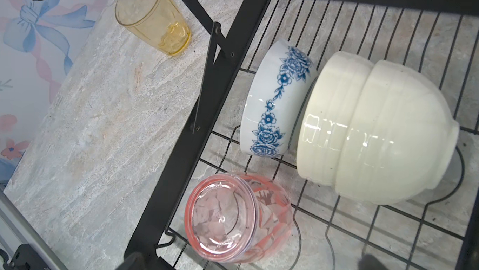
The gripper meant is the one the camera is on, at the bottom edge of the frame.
Need to know: does aligning with the rack near <168, 177> require a leftward move of the jaws?
(a) Yes (b) No
=> a
hmm, the blue-flowered white bowl near <273, 104>... left of my hand or right?
(a) left (b) right
=> b
From where this photo was taken, how far away is the rack near <168, 177>?
(a) 4.7 centimeters (b) 8.4 centimeters (c) 26.8 centimeters (d) 15.0 centimeters
=> c
The plain white ribbed bowl near <374, 129>, relative to the gripper: left side or right side?
(a) right (b) left
=> a
remaining TCP advance to the blue-flowered white bowl near <273, 104>?
(a) 3.5 centimeters (b) 5.2 centimeters (c) 7.9 centimeters (d) 12.0 centimeters
=> d
As viewed from the wrist camera, by how much is the plain white ribbed bowl near <374, 129> above or below the gripper's line?
=> 1.8 centimeters up.
How far does the arm still need to advance before the fingertips are even with the plain white ribbed bowl near <374, 129>?
(a) 8.0 centimeters (b) 16.6 centimeters
=> a
